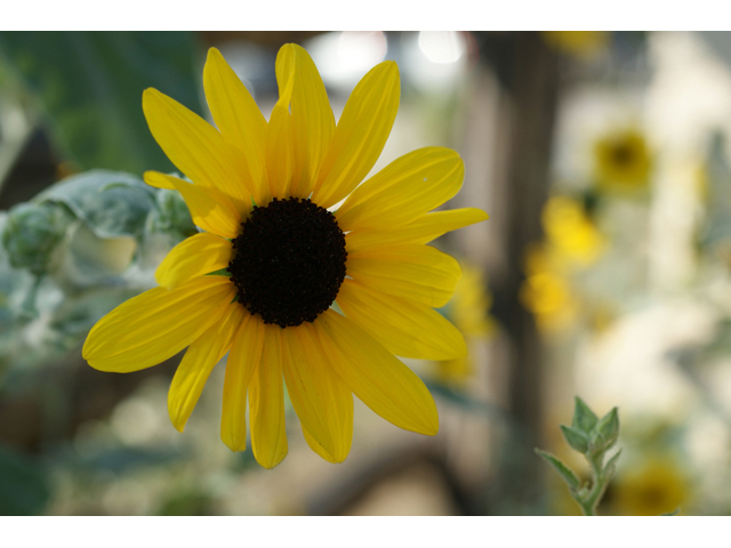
- Tell me the distance from the viewpoint to the sunflower at [296, 260]. In centimeters, please. Leave out the unit.
= 18.8
- What distance separates the surface at [283, 168] from the camera? In centimeters, please. Leave out the unit.
= 18.1
- So how far away from us is the surface at [455, 346] in this picture? In centimeters, please. Leave out the unit.
= 18.7
